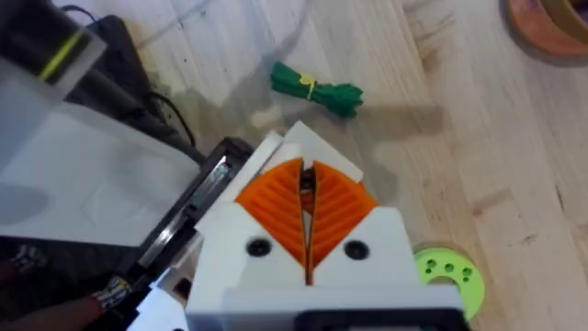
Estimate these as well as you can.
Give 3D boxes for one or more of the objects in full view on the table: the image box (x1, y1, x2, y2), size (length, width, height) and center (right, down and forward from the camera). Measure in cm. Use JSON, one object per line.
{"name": "green cloth bundle", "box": [270, 62, 363, 118], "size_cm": [9.7, 3.3, 2.1], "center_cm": [2.3, -8.1, 35.7]}

